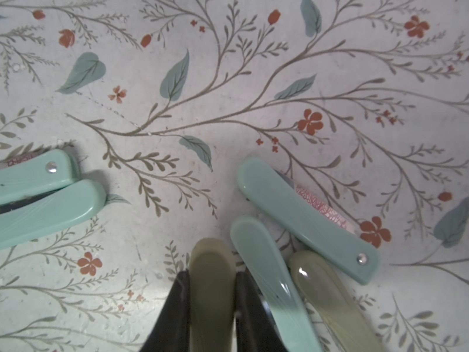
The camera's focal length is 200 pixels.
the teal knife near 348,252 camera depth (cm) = 11.9
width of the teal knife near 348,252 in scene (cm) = 2.0
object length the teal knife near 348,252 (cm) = 10.0
